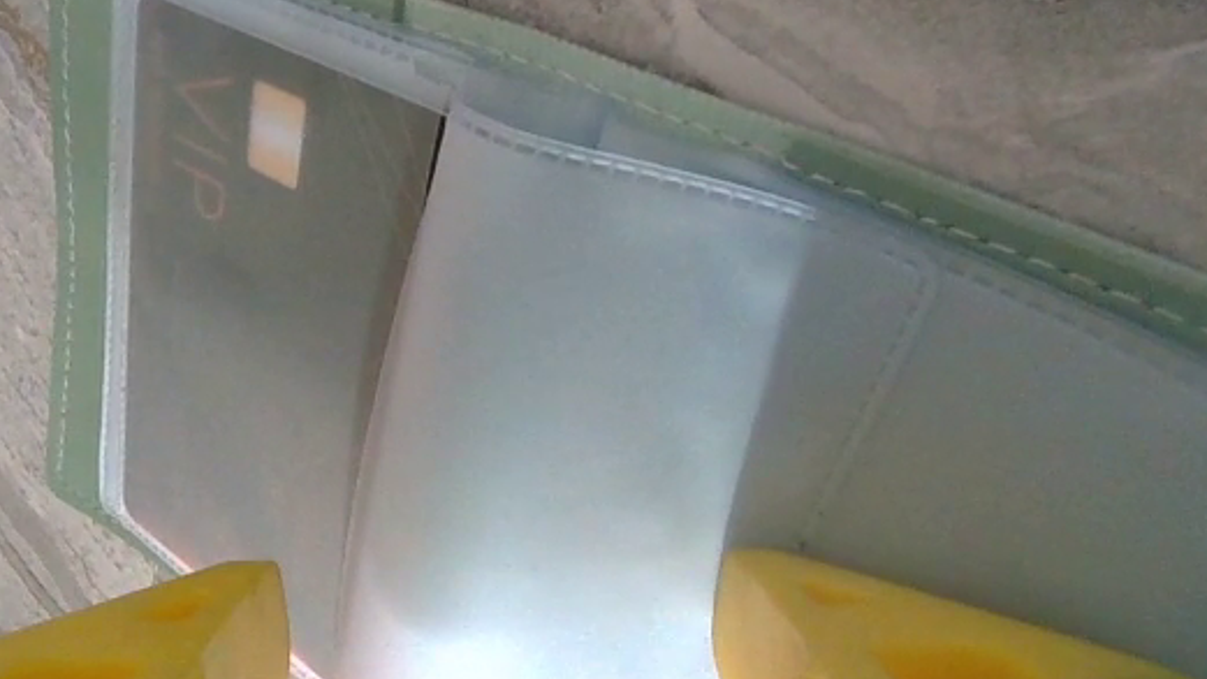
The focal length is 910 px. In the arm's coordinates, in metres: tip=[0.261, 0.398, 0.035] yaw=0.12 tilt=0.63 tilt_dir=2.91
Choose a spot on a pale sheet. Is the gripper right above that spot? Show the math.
Pale sheet: pixel (561, 395)
Spot straight below the gripper: (540, 566)
Offset right in the picture ≈ 0.004 m
Offset up in the picture ≈ 0.021 m
Picture right, in the arm's axes = (cos(yaw), sin(yaw)) = (cos(0.12), sin(0.12)) = (0.993, 0.120)
Picture up, in the arm's axes = (-sin(yaw), cos(yaw)) = (-0.120, 0.993)
Move = offset right · picture right + offset up · picture up = 0.004 · (0.993, 0.120) + 0.021 · (-0.120, 0.993) = (0.001, 0.021) m
Goal = tip + move = (0.261, 0.398) + (0.001, 0.021) = (0.262, 0.419) m
Distance to move = √(0.001² + 0.021²) = 0.021 m
Lined up (within 0.02 m)? 0.021 ≥ 0.02, so no
